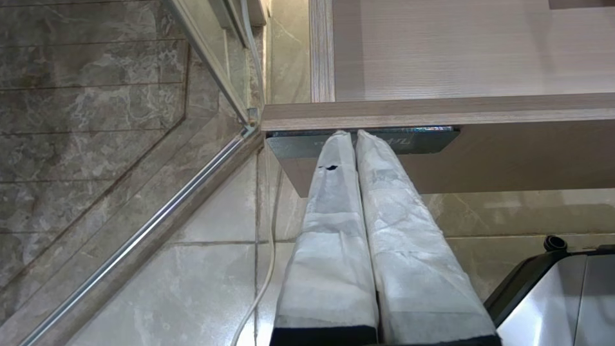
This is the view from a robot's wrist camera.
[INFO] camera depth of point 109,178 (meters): 0.65
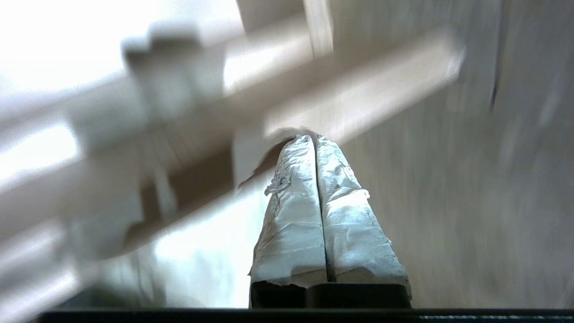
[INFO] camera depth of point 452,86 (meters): 0.26
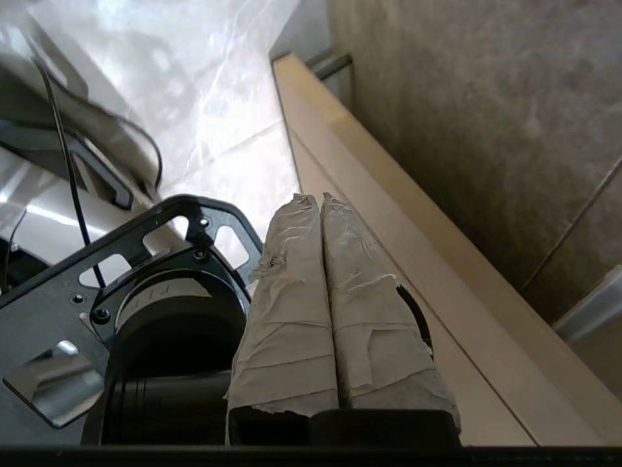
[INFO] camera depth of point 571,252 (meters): 0.49
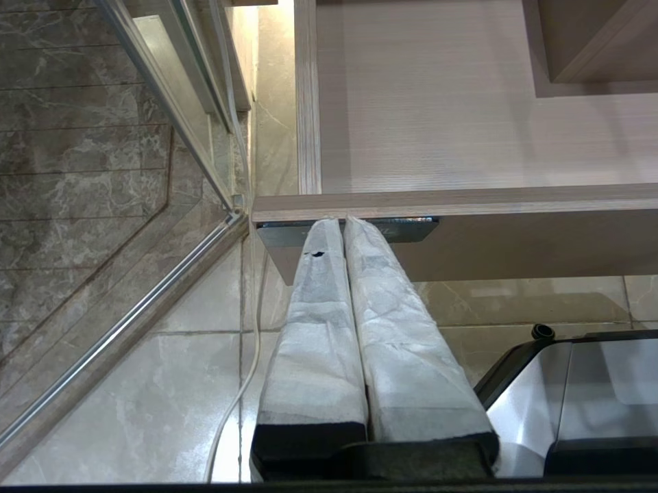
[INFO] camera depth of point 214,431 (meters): 0.62
